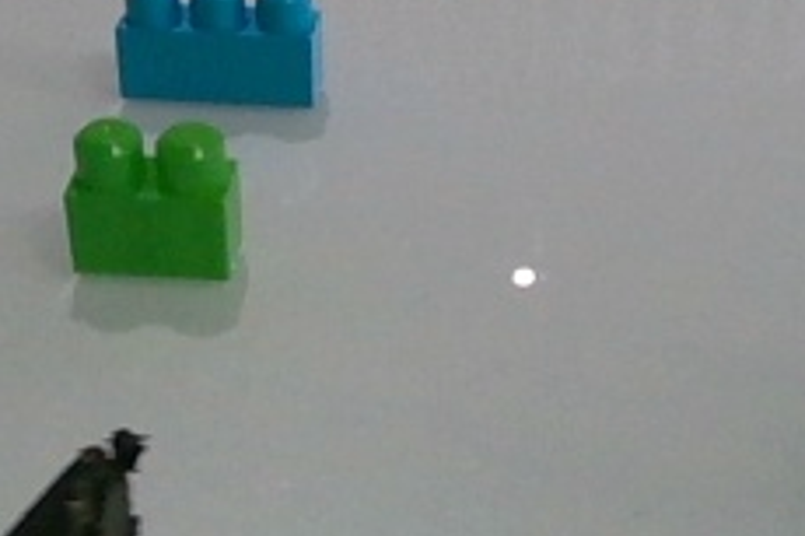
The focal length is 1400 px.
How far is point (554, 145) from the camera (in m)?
0.651
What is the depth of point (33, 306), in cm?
54.9
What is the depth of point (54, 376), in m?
0.513
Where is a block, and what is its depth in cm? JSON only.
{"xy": [211, 47], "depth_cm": 66.5}
